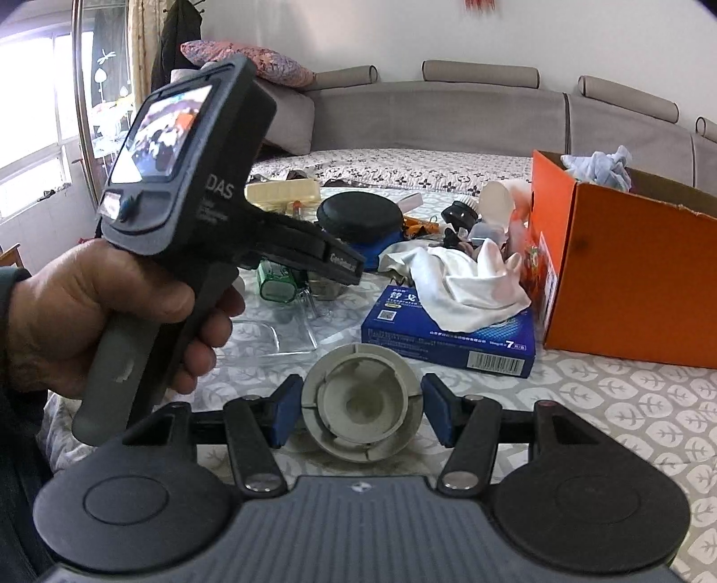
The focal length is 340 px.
Moving straight at a fixed speed, which of the black round lid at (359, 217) or the grey round plastic fitting would take the camera more seconds to touch? the black round lid
Relative to the grey round plastic fitting, does the black round lid belong to the background or the foreground of the shot? the background
